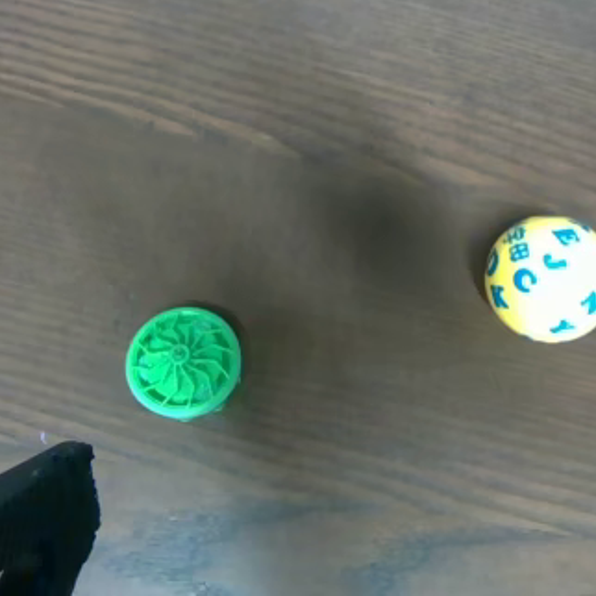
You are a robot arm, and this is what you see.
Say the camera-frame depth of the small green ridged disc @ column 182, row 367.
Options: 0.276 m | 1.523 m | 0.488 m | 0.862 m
0.276 m
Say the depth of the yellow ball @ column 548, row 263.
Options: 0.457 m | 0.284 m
0.284 m
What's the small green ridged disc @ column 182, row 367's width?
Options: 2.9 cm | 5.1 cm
5.1 cm
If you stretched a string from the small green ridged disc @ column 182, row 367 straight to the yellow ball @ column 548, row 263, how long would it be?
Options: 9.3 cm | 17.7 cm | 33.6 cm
17.7 cm
